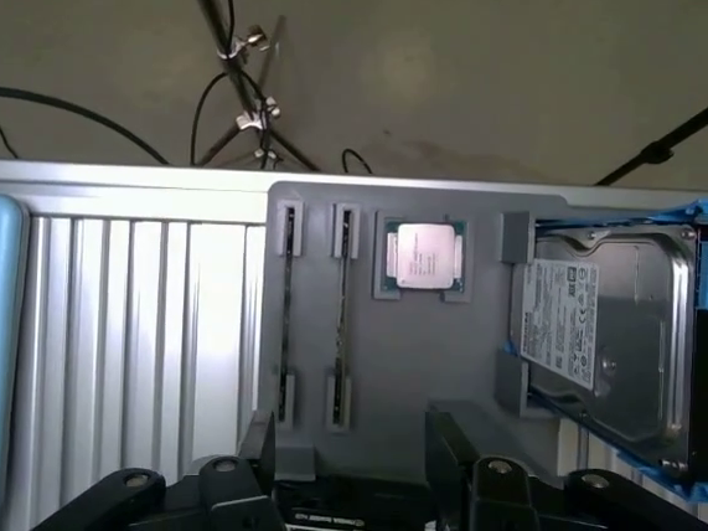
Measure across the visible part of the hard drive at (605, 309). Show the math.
Actual size ≈ 10.1 cm
Endpoints: (604, 228), (609, 442)
Apparent size = √((609 - 604)² + (442 - 228)²) = 214 px
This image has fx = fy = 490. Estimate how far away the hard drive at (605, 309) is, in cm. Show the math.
Depth = focal length × actual size / apparent size = 490 × 10.1 / 214 = 23.1 cm
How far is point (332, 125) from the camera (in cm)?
119.0
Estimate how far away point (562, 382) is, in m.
0.263
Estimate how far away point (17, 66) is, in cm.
115.7
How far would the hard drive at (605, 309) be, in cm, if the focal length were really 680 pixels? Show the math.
Depth = focal length × actual size / apparent size = 680 × 10.1 / 214 = 32.1 cm
